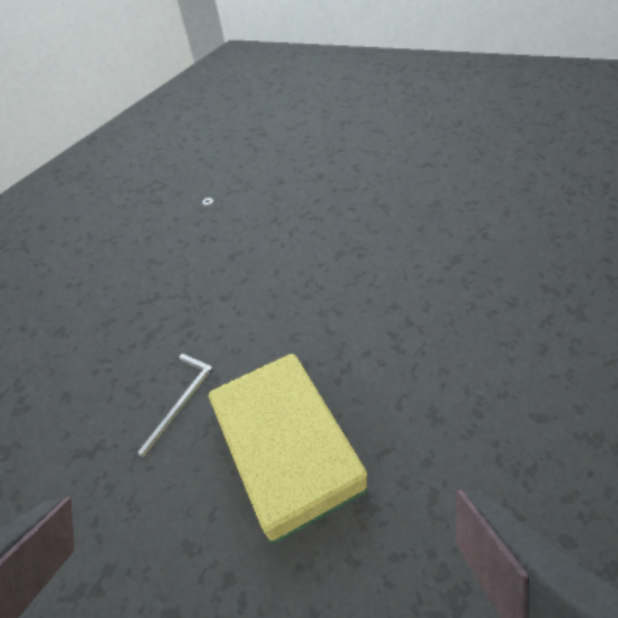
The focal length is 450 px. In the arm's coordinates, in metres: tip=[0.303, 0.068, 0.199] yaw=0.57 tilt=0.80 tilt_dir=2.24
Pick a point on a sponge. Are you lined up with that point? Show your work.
Sponge: at (287, 448)
Spot straight below the gripper: (319, 614)
Gap right in the picture ≈ -0.012 m
Gap up in the picture ≈ 0.077 m
Picture right, in the arm's axes = (cos(yaw), sin(yaw)) = (cos(0.57), sin(0.57)) = (0.842, 0.540)
Picture up, in the arm's axes = (-sin(yaw), cos(yaw)) = (-0.540, 0.842)
Move = gap right · picture right + gap up · picture up = -0.012 · (0.842, 0.540) + 0.077 · (-0.540, 0.842) = (-0.052, 0.058) m
Target = tip + move = (0.303, 0.068) + (-0.052, 0.058) = (0.251, 0.126) m
Length of the move = √((-0.052)² + 0.058²) = 0.078 m
Lined up (within 0.02 m)? 0.078 ≥ 0.02, so no
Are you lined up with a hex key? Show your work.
Hex key: at (180, 403)
Spot straight below the gripper: (319, 614)
Gap right in the picture ≈ -0.091 m
Gap up in the picture ≈ 0.126 m
Picture right, in the arm's axes = (cos(yaw), sin(yaw)) = (cos(0.57), sin(0.57)) = (0.842, 0.540)
Picture up, in the arm's axes = (-sin(yaw), cos(yaw)) = (-0.540, 0.842)
Move = gap right · picture right + gap up · picture up = -0.091 · (0.842, 0.540) + 0.126 · (-0.540, 0.842) = (-0.145, 0.057) m
Target = tip + move = (0.303, 0.068) + (-0.145, 0.057) = (0.158, 0.125) m
Length of the move = √((-0.145)² + 0.057²) = 0.156 m
Lined up (within 0.02 m)? 0.156 ≥ 0.02, so no
